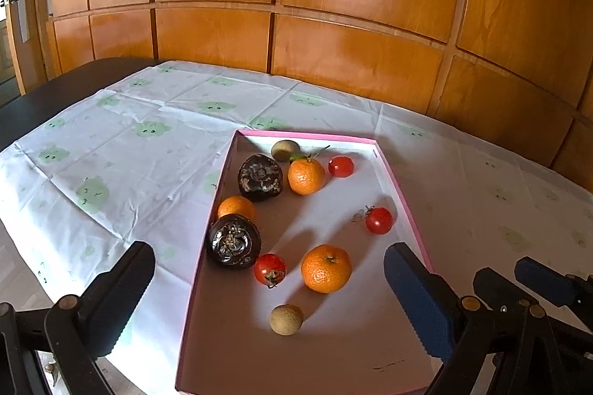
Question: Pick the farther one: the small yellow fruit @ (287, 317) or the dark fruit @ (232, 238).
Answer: the dark fruit

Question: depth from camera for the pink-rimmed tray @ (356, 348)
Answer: 16.8 cm

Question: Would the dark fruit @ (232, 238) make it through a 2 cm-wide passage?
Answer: nope

